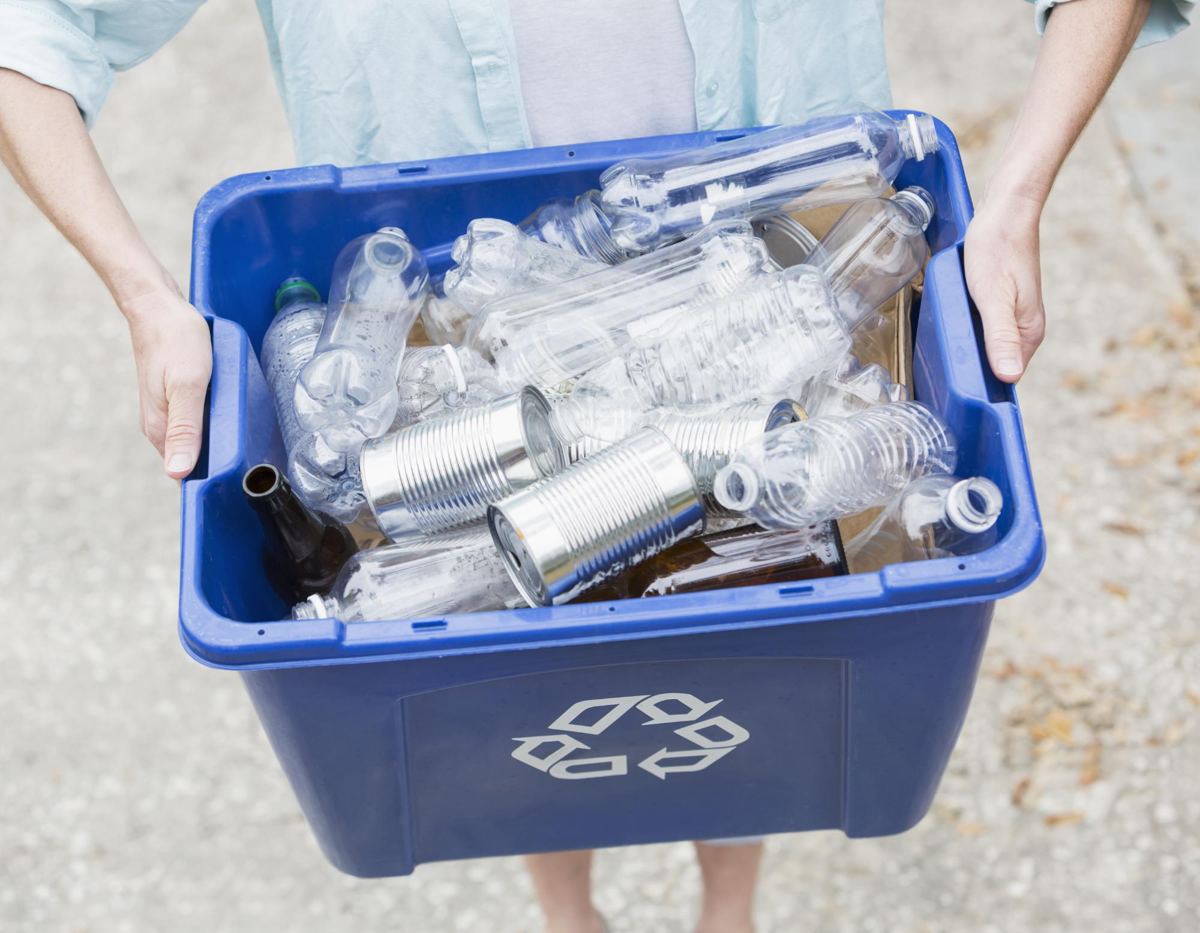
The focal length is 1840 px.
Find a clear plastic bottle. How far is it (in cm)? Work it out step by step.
Location: (761, 175)
Endpoints: (605, 211), (936, 134)
Apparent size = sqrt((936 - 605)^2 + (211 - 134)^2) = 340 px
Real size ≈ 22.5 cm
Distance from the camera = focal length * real size / apparent size = 1840 * 22.5 / 340 = 121.8 cm
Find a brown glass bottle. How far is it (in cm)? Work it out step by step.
Location: (731, 563)
Endpoints: (577, 601), (839, 543)
Apparent size = sqrt((839 - 577)^2 + (601 - 543)^2) = 268 px
Real size ≈ 14.8 cm
Distance from the camera = focal length * real size / apparent size = 1840 * 14.8 / 268 = 101.6 cm
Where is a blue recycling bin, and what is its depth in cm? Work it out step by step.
Location: (581, 669)
Endpoints: (197, 471), (965, 711)
Apparent size = sqrt((965 - 197)^2 + (711 - 471)^2) = 805 px
Real size ≈ 46.0 cm
Distance from the camera = focal length * real size / apparent size = 1840 * 46.0 / 805 = 105.1 cm
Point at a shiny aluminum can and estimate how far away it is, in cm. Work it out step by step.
Location: (595, 517)
Endpoints: (506, 563), (689, 471)
Apparent size = sqrt((689 - 506)^2 + (563 - 471)^2) = 205 px
Real size ≈ 10.7 cm
Distance from the camera = focal length * real size / apparent size = 1840 * 10.7 / 205 = 96.0 cm
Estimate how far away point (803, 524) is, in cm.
101.3
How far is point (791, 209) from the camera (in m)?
1.232
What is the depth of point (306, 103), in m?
1.257
